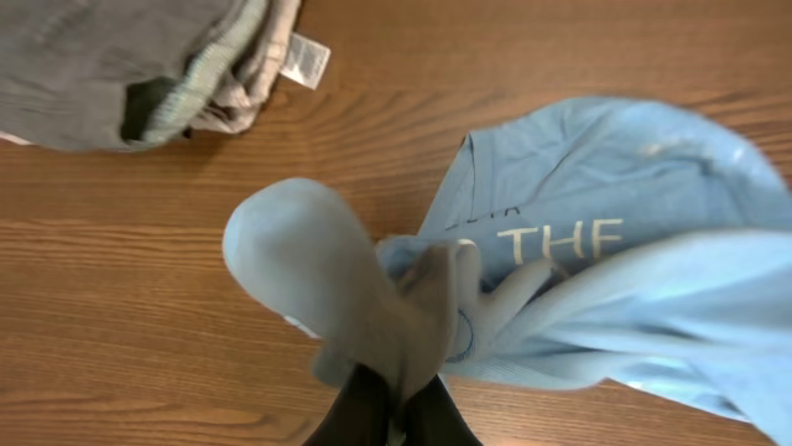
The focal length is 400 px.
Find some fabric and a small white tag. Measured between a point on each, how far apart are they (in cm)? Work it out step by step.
Fabric: pixel (229, 113), depth ~ 34.0 cm
Small white tag: pixel (309, 53), depth ~ 34.5 cm
Offset across the image ~ 8.5 cm
Depth offset = 34.5 - 34.0 = 0.5 cm
Distance = sqrt(offset across the image**2 + depth offset**2) = sqrt(8.5**2 + 0.5**2) = 8.5 cm
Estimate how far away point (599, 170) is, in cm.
31.9
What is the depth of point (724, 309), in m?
0.29
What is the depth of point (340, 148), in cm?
34.6
